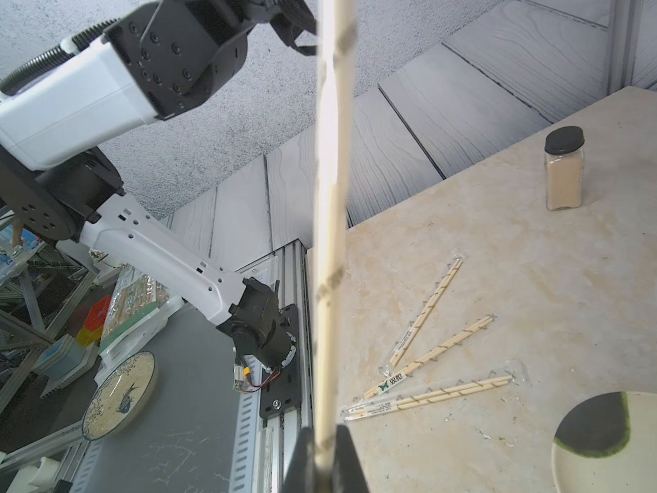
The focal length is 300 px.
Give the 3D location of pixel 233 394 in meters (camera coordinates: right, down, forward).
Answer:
(-0.159, 0.232, 0.498)

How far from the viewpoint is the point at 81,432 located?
23.55 inches

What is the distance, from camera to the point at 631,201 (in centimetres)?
41.7

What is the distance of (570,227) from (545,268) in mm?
78

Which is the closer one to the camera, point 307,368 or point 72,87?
point 72,87

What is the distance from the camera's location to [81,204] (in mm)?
323

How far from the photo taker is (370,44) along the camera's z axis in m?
0.53

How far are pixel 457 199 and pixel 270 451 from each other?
0.50 metres

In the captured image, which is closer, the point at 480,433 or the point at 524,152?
the point at 480,433

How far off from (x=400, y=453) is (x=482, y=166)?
19.91 inches

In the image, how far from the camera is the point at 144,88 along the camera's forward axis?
23.1 cm

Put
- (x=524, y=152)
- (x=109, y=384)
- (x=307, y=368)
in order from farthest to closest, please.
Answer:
(x=109, y=384)
(x=524, y=152)
(x=307, y=368)

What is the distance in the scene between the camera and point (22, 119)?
0.27 metres

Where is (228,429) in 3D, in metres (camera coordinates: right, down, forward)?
(-0.154, 0.264, 0.455)

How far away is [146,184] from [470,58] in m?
0.67

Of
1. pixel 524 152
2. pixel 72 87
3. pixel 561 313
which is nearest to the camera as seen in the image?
pixel 72 87

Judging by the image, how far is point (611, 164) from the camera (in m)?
0.47

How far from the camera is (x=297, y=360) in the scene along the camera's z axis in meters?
0.48

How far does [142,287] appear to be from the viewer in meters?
0.72

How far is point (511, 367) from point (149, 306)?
0.70 meters

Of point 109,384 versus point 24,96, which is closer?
point 24,96

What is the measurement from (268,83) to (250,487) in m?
0.59

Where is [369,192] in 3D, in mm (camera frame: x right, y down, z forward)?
(92, -109, 685)
